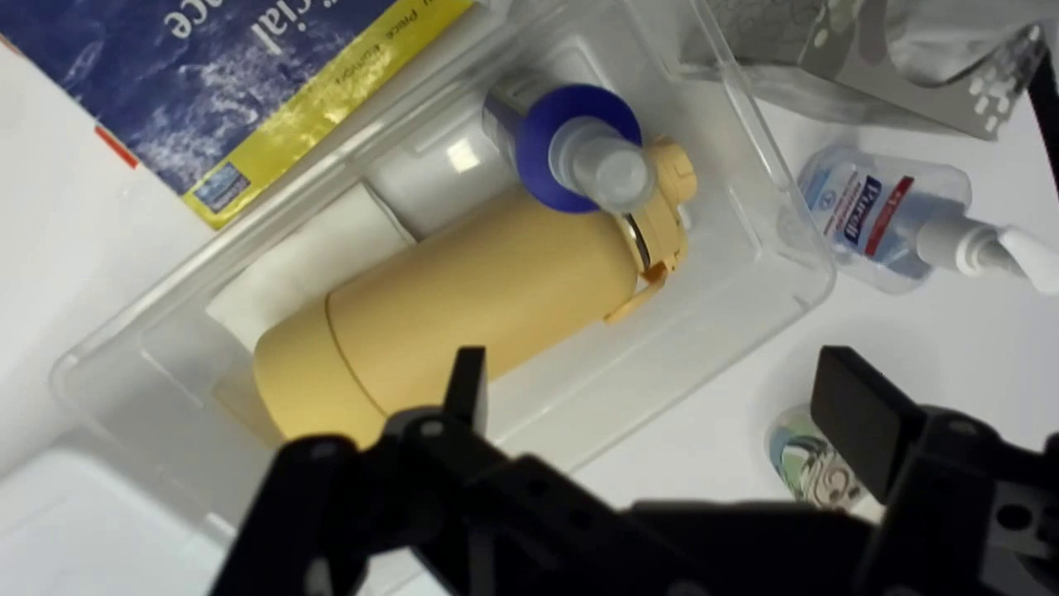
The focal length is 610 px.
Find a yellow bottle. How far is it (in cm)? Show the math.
Location: (531, 271)
Edges: (266, 405), (695, 188)
Span in the image = √((695 - 266)² + (405 - 188)²) = 481 px
Actual span ≈ 25.7 cm
Depth = focal length · actual span / span in the image = 610 · 25.7 / 481 = 32.6 cm
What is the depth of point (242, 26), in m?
0.290
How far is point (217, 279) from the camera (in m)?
0.369
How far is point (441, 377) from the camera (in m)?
0.313
